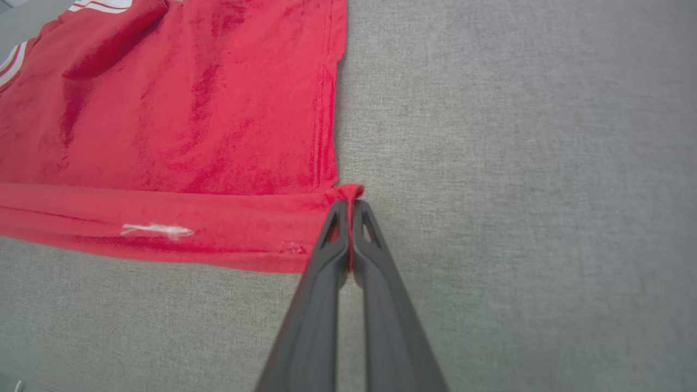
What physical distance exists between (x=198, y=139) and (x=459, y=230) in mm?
190

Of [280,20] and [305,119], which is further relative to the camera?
[280,20]

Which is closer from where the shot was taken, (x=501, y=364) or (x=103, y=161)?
(x=501, y=364)

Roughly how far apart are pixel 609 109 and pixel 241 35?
276mm

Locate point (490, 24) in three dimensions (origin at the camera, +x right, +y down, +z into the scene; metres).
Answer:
(0.106, -0.125, 0.194)

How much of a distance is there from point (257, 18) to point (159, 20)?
0.359 ft

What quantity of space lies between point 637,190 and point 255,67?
266mm

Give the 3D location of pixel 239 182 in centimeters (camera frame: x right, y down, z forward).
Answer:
(-7.4, -0.7, 18.2)

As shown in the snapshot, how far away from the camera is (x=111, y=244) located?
18.7cm

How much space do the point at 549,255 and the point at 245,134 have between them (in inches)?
8.01

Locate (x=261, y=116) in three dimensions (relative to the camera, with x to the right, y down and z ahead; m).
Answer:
(-0.062, -0.056, 0.195)

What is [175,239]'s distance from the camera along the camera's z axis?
0.174 meters

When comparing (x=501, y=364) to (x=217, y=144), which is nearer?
(x=501, y=364)

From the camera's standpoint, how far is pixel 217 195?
0.171 metres

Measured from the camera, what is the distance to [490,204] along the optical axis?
0.503 ft

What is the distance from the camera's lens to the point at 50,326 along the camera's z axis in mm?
182

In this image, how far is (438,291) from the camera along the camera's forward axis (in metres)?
0.147

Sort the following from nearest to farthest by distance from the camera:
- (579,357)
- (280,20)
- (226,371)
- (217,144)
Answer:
(579,357), (226,371), (217,144), (280,20)

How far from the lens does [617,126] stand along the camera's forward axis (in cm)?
15.6

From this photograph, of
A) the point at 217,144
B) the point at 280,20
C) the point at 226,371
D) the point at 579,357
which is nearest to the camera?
the point at 579,357

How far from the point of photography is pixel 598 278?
13.6cm

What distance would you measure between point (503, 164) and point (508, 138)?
0.018 m

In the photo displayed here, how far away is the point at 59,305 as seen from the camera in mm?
183
